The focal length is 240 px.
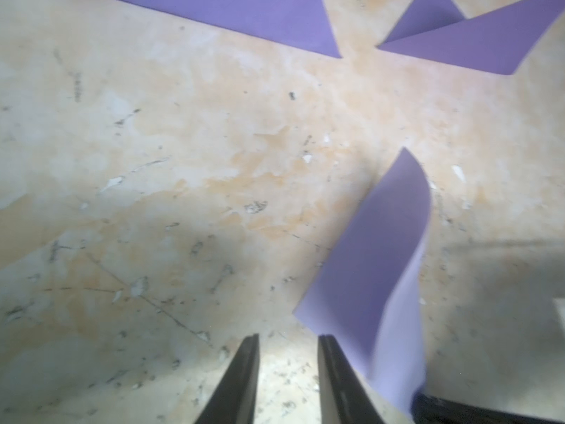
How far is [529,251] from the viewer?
0.247m

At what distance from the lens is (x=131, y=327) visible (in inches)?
5.09

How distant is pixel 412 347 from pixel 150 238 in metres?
0.201

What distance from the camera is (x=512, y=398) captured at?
0.673 ft

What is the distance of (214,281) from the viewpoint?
0.145 meters

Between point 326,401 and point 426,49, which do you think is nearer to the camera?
point 326,401

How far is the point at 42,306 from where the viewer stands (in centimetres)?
12.0

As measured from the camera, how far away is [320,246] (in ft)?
0.560

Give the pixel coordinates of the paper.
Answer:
(368,256)

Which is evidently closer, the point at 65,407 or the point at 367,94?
the point at 65,407

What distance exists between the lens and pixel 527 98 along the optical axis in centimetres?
29.6

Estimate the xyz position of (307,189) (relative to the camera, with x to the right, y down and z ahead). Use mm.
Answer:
(18, -15, 175)

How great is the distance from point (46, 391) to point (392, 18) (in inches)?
14.42

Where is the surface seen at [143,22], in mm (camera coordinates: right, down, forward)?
(-90, -115, 158)

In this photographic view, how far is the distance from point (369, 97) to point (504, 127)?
0.194 metres

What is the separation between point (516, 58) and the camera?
0.257 metres

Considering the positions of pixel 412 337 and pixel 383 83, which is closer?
pixel 412 337

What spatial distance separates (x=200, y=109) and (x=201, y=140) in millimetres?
21
